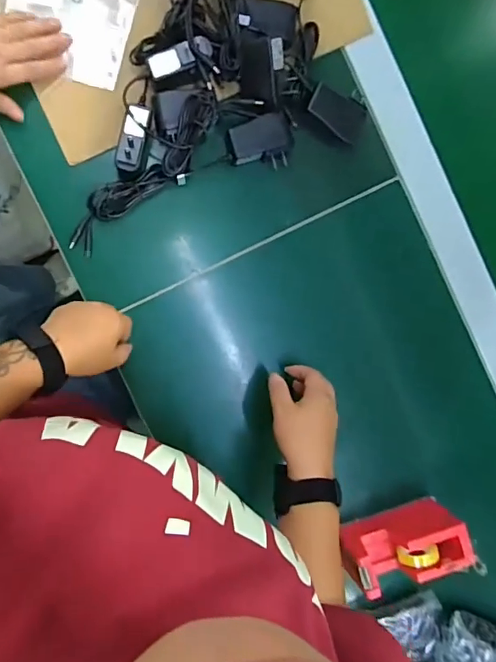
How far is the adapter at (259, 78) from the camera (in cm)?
56.6
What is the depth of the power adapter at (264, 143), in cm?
59.6
